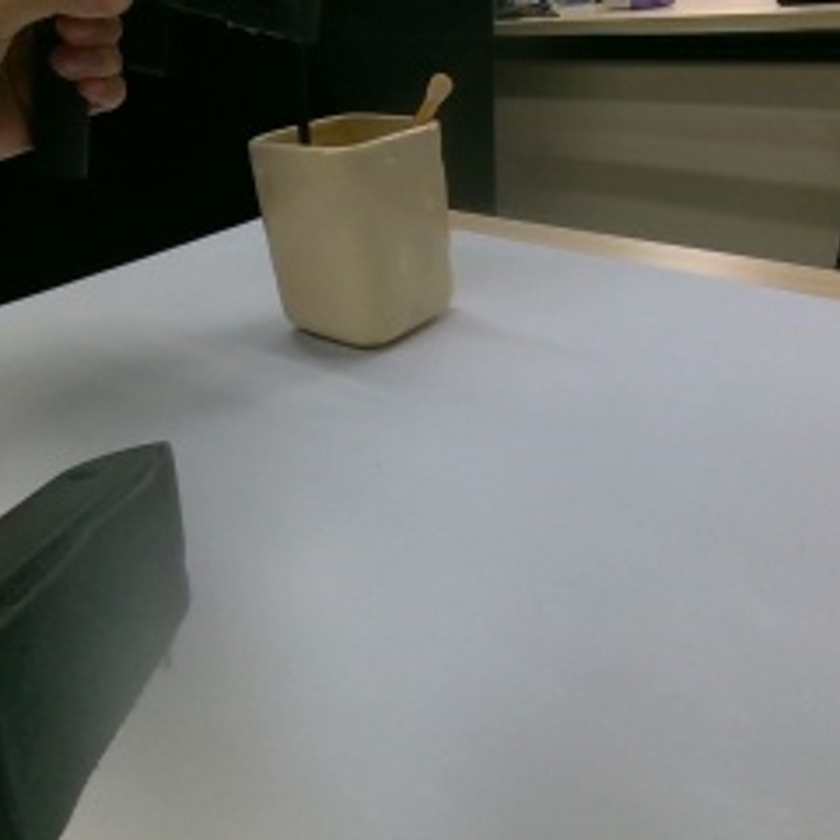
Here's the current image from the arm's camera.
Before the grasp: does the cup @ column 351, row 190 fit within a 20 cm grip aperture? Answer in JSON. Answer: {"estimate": true}
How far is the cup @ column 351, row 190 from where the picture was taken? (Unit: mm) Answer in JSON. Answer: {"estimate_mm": 375}
